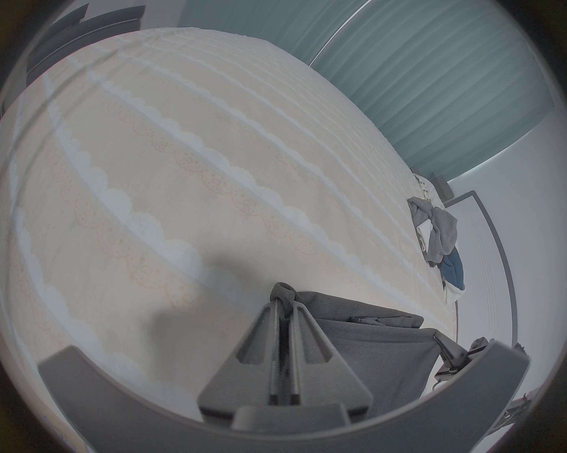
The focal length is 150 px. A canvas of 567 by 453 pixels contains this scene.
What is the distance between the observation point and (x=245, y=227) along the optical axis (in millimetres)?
109

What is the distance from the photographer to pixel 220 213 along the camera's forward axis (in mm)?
103

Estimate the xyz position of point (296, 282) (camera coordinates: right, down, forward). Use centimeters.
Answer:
(1.0, 4.3, 11.3)

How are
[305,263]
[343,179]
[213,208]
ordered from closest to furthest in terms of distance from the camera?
[213,208], [305,263], [343,179]

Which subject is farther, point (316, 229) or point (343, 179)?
point (343, 179)

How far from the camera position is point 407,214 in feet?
1.209

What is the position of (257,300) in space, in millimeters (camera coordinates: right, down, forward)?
(-16, 49, 94)

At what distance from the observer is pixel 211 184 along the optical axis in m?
0.106

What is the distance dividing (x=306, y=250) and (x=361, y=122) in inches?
28.87

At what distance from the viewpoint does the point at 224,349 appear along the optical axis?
0.237 ft

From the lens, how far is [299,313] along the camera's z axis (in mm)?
73

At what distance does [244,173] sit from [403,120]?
1.572 metres

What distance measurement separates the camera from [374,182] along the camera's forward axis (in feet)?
0.932

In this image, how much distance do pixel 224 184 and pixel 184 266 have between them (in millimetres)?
66

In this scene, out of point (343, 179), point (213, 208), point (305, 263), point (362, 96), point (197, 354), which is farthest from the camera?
point (362, 96)

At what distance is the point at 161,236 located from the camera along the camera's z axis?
0.254 feet

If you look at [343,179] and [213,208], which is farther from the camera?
[343,179]

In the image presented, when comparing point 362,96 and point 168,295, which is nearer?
point 168,295

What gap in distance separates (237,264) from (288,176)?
0.328 feet

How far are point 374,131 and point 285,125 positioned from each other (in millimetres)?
772

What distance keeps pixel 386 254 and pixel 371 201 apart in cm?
9.2

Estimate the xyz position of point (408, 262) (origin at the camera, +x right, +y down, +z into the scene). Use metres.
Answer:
(0.255, 0.072, 0.253)

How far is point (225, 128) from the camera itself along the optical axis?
0.133 meters
